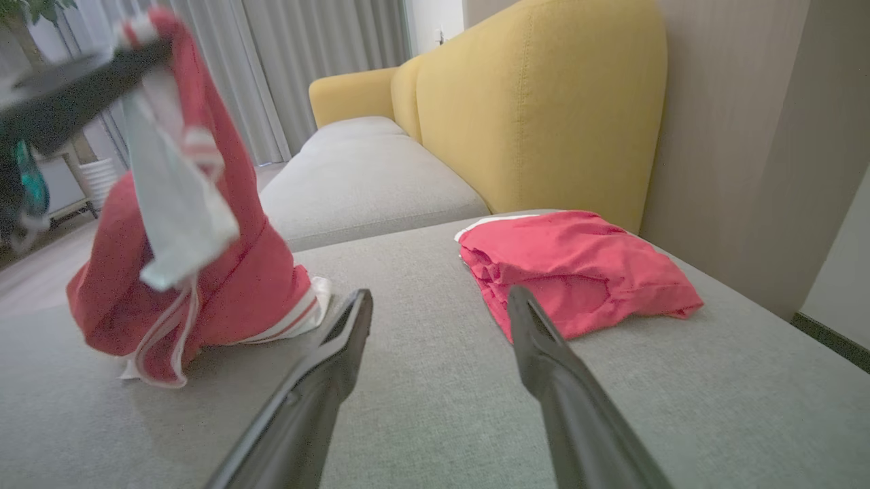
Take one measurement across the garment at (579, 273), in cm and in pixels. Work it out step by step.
True size ~ 16.9 cm
Edges: (477, 283), (675, 265)
Size in the image = sqrt((675 - 477)**2 + (283 - 265)**2) = 199 px
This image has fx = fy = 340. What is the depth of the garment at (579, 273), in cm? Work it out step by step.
Distance from the camera = focal length * true size / size in the image = 340 * 16.9 / 199 = 28.9 cm
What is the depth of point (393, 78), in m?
2.464
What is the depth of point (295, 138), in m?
3.427
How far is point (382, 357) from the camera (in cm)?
25.6
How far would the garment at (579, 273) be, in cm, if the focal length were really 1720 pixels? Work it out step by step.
Distance from the camera = focal length * true size / size in the image = 1720 * 16.9 / 199 = 146.1 cm
